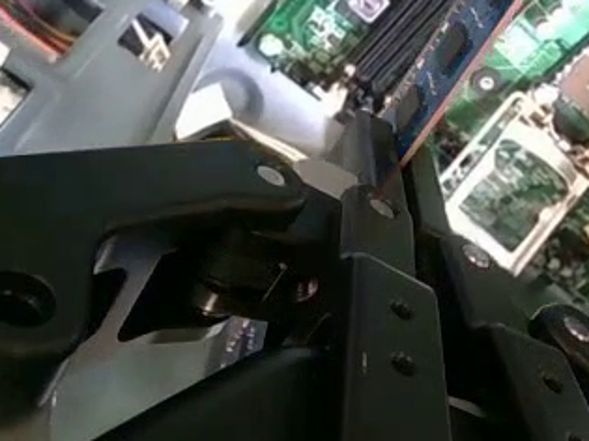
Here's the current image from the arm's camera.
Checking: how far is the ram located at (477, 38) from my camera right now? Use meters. About 0.140 meters from the camera.
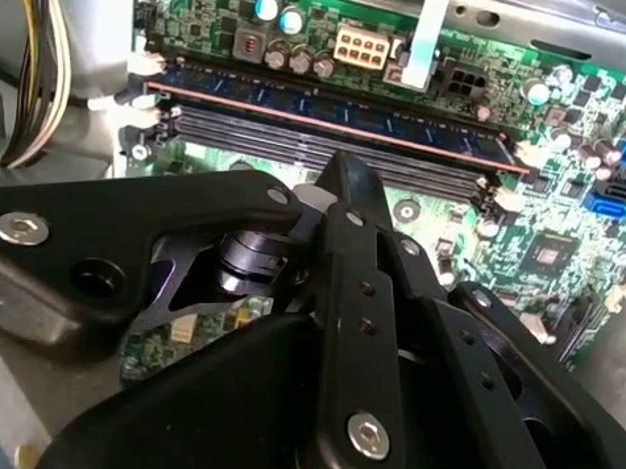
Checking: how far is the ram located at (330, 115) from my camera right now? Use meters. About 0.181 meters from the camera.
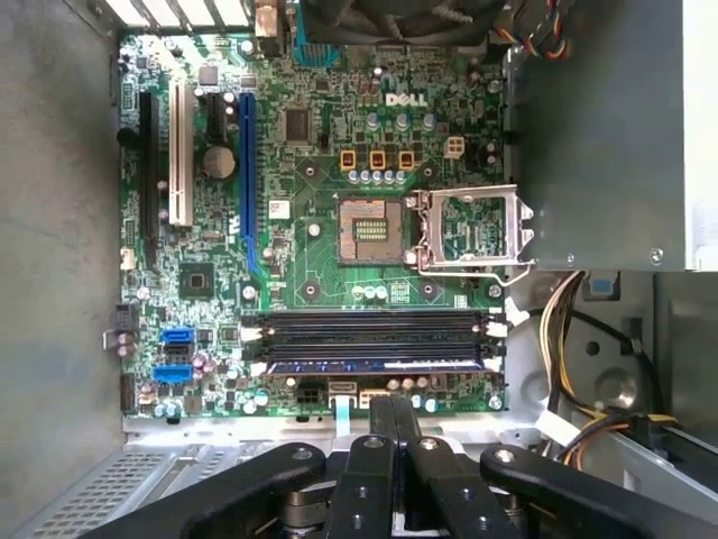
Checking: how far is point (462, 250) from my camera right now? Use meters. About 0.286 meters from the camera.
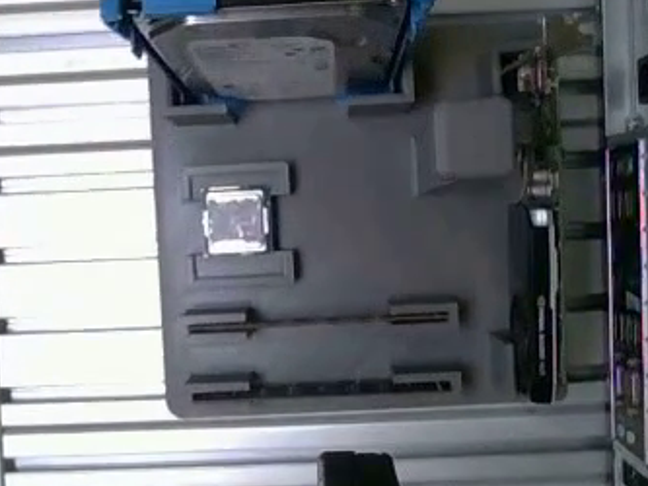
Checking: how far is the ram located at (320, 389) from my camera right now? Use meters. About 0.416 meters from the camera.
